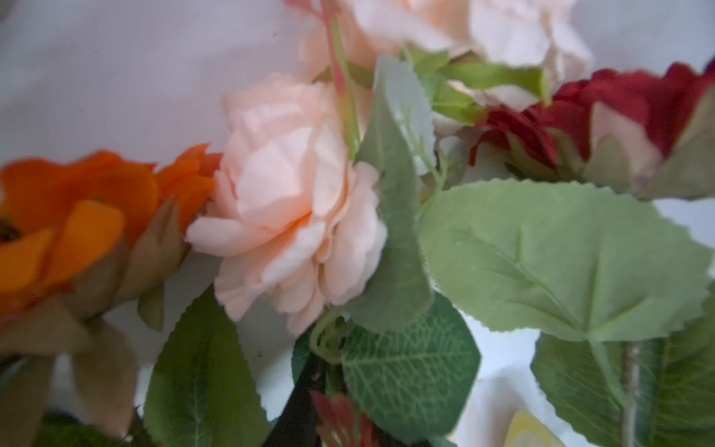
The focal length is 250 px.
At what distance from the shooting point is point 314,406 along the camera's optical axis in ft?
0.21

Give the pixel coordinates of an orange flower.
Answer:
(57, 232)

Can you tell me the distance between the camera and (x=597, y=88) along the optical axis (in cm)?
6.3

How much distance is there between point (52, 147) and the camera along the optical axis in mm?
104

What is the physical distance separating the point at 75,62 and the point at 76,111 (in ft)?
0.06

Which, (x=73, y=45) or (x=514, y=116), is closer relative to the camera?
(x=514, y=116)

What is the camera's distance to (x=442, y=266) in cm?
10.4

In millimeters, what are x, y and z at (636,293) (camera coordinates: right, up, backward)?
(91, -23, -79)

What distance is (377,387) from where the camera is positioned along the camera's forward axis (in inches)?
2.37

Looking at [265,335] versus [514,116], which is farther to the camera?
[265,335]

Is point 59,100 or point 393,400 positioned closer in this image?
point 393,400

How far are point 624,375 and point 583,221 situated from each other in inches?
2.57

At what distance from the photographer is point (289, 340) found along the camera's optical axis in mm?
108

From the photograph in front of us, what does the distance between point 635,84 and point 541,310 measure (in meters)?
0.07

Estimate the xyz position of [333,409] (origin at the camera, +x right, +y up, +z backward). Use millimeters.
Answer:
(-4, -45, -62)

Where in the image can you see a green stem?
[335,377]

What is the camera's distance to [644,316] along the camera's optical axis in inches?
3.21

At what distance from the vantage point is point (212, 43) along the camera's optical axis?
107 mm
